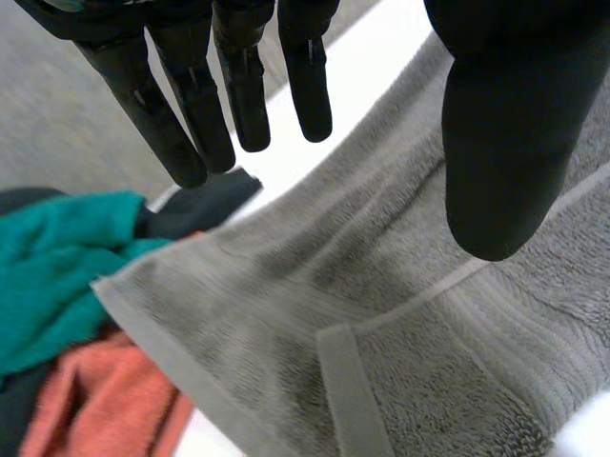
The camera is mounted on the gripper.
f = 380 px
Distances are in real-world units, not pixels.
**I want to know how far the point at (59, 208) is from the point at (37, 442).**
It's about 0.205 m.

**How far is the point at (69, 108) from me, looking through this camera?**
0.562 m from the camera.

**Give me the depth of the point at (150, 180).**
0.661 m or so.

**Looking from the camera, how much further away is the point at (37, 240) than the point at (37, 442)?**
Close to 0.089 m.

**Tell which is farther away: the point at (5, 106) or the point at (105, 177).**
The point at (105, 177), by depth.

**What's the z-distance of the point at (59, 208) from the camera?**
About 0.355 m.

